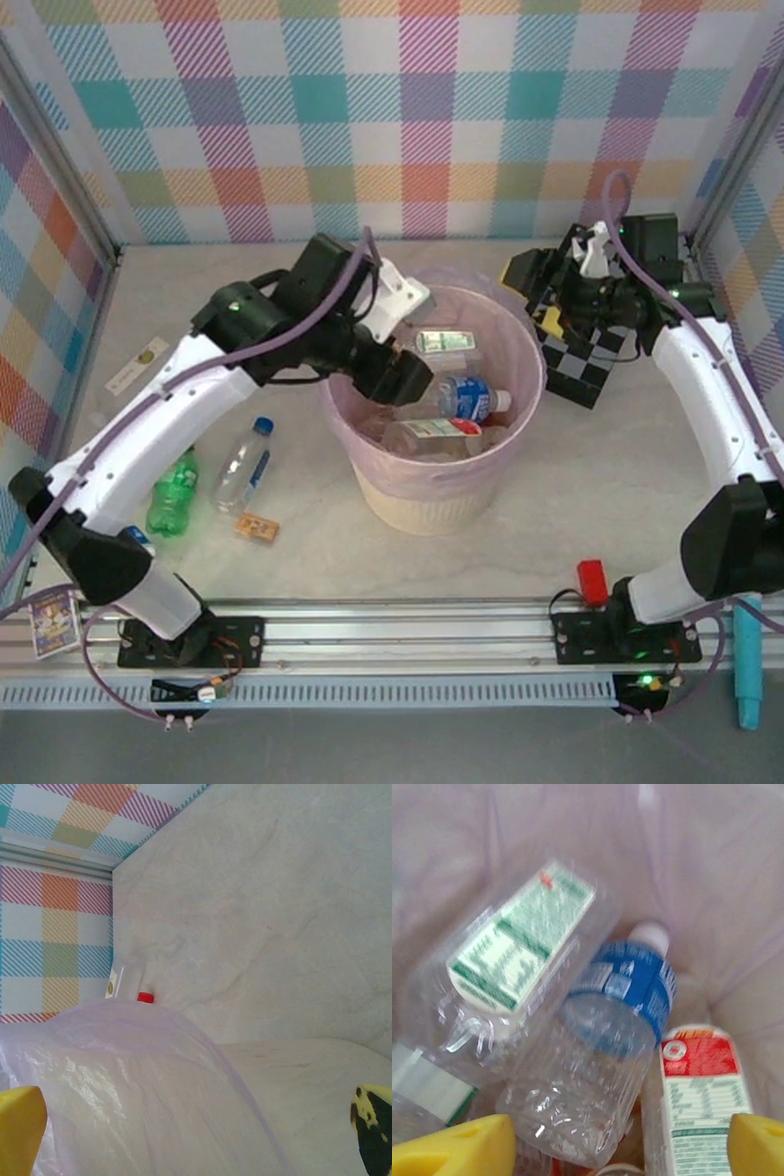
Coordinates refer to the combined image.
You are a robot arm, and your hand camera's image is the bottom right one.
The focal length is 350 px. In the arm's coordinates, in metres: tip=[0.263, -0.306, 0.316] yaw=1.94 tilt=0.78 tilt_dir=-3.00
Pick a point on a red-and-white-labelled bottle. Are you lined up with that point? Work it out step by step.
Red-and-white-labelled bottle: pixel (700, 1089)
Going straight down, the gripper lands at: (582, 1123)
Offset right in the image: about 0.061 m
Offset up in the image: about 0.016 m
Image right, in the arm's axes = (cos(yaw), sin(yaw)) = (cos(1.94), sin(1.94)) = (-0.361, 0.933)
Image up, in the arm's axes = (-sin(yaw), cos(yaw)) = (-0.933, -0.361)
Move = offset right * image right + offset up * image up = 0.061 * (-0.361, 0.933) + 0.016 * (-0.933, -0.361) = (-0.037, 0.051) m
Goal = tip + move = (0.263, -0.306) + (-0.037, 0.051) = (0.226, -0.255) m
Length of the move = sqrt((-0.037)^2 + 0.051^2) = 0.063 m
Lined up (within 0.02 m)? 0.063 >= 0.02, so no
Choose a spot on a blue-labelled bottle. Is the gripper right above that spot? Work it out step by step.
Blue-labelled bottle: pixel (623, 986)
Going straight down, the gripper lands at: (582, 1123)
Offset right in the image: about 0.021 m
Offset up in the image: about 0.071 m
Image right, in the arm's axes = (cos(yaw), sin(yaw)) = (cos(1.94), sin(1.94)) = (-0.361, 0.933)
Image up, in the arm's axes = (-sin(yaw), cos(yaw)) = (-0.933, -0.361)
Move = offset right * image right + offset up * image up = 0.021 * (-0.361, 0.933) + 0.071 * (-0.933, -0.361) = (-0.074, -0.006) m
Goal = tip + move = (0.263, -0.306) + (-0.074, -0.006) = (0.189, -0.312) m
Length of the move = sqrt((-0.074)^2 + (-0.006)^2) = 0.074 m
Lined up (within 0.02 m)? 0.074 >= 0.02, so no
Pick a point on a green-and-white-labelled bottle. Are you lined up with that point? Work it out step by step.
Green-and-white-labelled bottle: pixel (516, 941)
Going straight down, the gripper lands at: (582, 1123)
Offset right in the image: about -0.034 m
Offset up in the image: about 0.075 m
Image right, in the arm's axes = (cos(yaw), sin(yaw)) = (cos(1.94), sin(1.94)) = (-0.361, 0.933)
Image up, in the arm's axes = (-sin(yaw), cos(yaw)) = (-0.933, -0.361)
Move = offset right * image right + offset up * image up = -0.034 * (-0.361, 0.933) + 0.075 * (-0.933, -0.361) = (-0.058, -0.059) m
Goal = tip + move = (0.263, -0.306) + (-0.058, -0.059) = (0.205, -0.365) m
Length of the move = sqrt((-0.058)^2 + (-0.059)^2) = 0.083 m
Lined up (within 0.02 m)? 0.083 >= 0.02, so no
